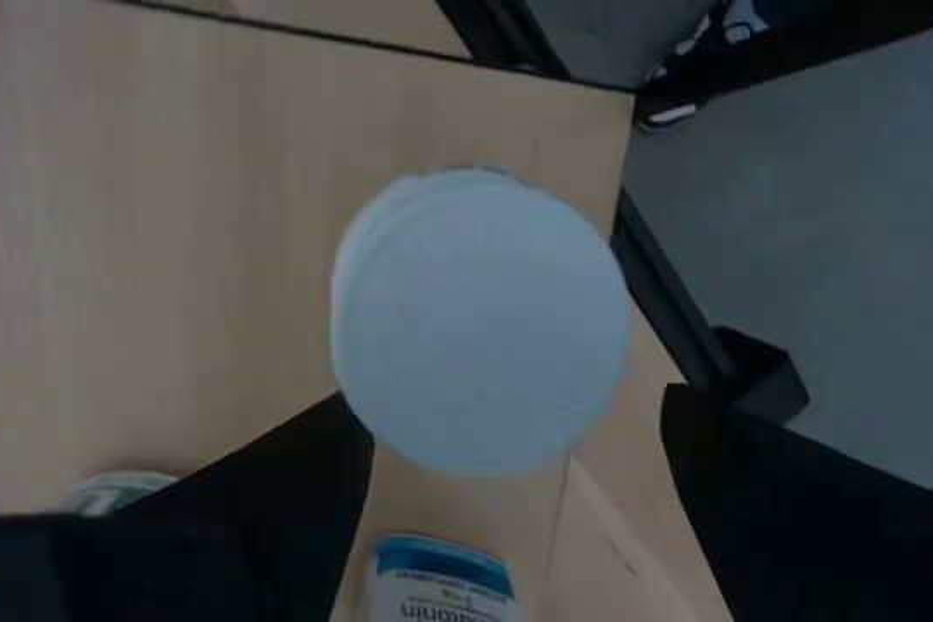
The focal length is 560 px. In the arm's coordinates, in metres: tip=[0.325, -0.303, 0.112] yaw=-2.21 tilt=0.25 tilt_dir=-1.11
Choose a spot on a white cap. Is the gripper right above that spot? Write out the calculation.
White cap: pixel (482, 311)
Spot straight below the gripper: (528, 413)
Gap right in the picture ≈ -0.013 m
Gap up in the picture ≈ 0.024 m
Picture right, in the arm's axes = (cos(yaw), sin(yaw)) = (cos(-2.21), sin(-2.21)) = (-0.597, -0.803)
Picture up, in the arm's axes = (-sin(yaw), cos(yaw)) = (0.803, -0.597)
Move = gap right · picture right + gap up · picture up = -0.013 · (-0.597, -0.803) + 0.024 · (0.803, -0.597) = (0.027, -0.004) m
Target = tip + move = (0.325, -0.303) + (0.027, -0.004) = (0.352, -0.307) m
Length of the move = √(0.027² + (-0.004)²) = 0.027 m
Lined up (within 0.02 m)? 0.027 ≥ 0.02, so no
